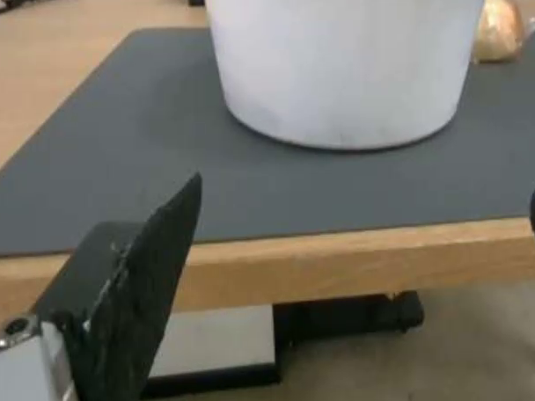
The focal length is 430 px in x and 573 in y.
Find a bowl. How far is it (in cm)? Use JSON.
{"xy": [345, 32], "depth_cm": 26.0}
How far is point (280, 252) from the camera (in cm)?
23.1
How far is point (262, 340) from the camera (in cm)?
113.3
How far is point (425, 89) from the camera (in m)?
0.30
